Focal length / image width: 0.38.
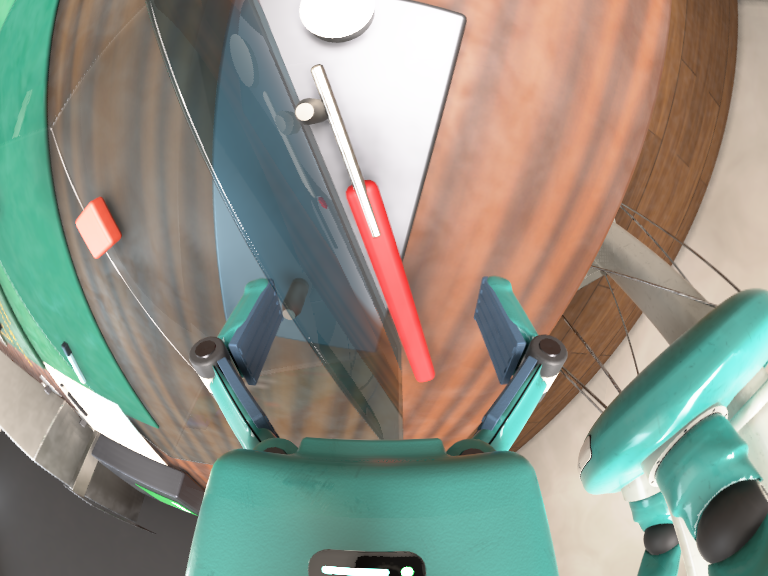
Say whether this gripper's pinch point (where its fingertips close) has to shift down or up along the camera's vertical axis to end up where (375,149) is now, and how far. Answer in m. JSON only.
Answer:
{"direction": "up", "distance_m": 0.096}

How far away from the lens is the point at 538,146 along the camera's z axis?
0.587ft

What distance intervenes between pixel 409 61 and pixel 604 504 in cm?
220.2

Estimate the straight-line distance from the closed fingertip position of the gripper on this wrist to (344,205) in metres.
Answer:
0.094

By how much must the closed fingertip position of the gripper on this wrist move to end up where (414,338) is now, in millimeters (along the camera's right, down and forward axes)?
(30, 40, 122)

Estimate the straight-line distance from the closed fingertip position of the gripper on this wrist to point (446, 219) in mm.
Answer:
109

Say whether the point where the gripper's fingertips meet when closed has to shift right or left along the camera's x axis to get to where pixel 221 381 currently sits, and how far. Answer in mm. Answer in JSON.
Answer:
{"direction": "left", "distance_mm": 49}

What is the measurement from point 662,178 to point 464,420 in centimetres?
138.5

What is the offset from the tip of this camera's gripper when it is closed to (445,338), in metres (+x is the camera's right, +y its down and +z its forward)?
(0.065, 0.046, 0.150)

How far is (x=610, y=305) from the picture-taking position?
1.221 m

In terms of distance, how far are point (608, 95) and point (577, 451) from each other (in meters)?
2.197

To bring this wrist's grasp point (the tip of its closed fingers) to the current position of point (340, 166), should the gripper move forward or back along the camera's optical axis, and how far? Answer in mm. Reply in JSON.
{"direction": "forward", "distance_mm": 49}

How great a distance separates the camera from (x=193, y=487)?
0.656m

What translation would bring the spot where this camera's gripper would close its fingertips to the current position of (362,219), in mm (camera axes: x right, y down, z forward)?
(-11, -50, 52)

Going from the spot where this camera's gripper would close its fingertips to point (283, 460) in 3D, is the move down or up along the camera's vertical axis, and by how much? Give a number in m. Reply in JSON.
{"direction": "down", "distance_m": 0.030}

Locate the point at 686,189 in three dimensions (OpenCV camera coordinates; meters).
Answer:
(1.483, -0.483, 0.825)

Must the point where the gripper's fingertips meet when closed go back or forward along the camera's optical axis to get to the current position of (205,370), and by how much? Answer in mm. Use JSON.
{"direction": "back", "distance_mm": 51}

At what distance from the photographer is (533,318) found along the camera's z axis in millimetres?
273

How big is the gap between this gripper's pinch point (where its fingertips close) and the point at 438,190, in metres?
0.109

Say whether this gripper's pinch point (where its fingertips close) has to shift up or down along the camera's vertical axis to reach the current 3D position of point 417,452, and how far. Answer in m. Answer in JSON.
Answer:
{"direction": "down", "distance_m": 0.030}
